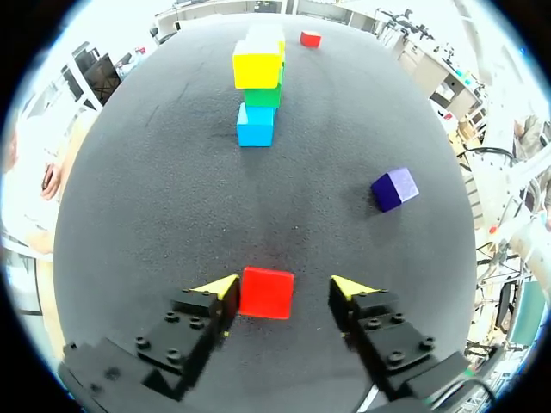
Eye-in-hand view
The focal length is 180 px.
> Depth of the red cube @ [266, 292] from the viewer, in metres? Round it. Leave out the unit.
0.10
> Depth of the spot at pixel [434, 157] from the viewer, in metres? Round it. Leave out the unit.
0.20
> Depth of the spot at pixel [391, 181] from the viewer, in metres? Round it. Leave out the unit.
0.14
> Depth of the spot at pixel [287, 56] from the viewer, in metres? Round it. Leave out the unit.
0.23
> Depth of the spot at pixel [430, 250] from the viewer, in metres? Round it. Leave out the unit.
0.15
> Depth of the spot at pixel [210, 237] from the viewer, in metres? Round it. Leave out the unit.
0.14
